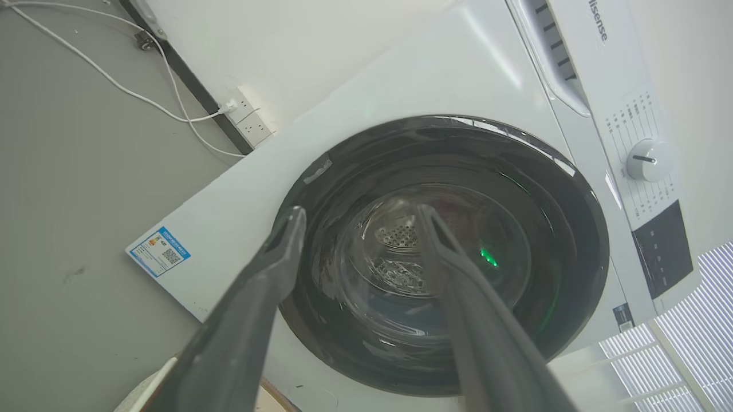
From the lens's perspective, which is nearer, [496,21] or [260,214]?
[496,21]

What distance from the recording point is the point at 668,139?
375 millimetres

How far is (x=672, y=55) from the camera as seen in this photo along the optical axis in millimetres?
335

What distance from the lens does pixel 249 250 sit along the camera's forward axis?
0.473 metres

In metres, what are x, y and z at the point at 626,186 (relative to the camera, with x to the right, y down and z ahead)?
(0.387, -0.016, 0.400)

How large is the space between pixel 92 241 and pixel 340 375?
52.9cm

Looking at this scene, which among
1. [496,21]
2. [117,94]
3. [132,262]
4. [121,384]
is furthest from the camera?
[117,94]

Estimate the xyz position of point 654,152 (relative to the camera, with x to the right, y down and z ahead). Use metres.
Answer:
(0.395, -0.062, 0.364)

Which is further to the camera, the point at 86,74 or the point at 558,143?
the point at 86,74

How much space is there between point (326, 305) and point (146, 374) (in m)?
0.331

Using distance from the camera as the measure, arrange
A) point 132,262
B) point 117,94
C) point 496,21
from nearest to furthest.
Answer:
point 496,21
point 132,262
point 117,94

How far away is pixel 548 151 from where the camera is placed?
0.342 m

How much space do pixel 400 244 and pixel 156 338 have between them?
18.67 inches

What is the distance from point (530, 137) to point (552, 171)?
0.057 m

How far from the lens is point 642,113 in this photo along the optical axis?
0.361m

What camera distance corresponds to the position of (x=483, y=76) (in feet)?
1.131

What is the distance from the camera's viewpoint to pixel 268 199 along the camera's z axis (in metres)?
0.430

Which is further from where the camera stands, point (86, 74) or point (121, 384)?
point (86, 74)

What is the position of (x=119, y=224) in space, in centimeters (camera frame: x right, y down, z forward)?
(-48.7, 5.3, 53.9)

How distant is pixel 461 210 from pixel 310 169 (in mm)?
239

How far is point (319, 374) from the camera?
0.569 m

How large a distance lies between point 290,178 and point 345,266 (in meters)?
0.169

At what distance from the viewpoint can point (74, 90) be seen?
23.20 inches
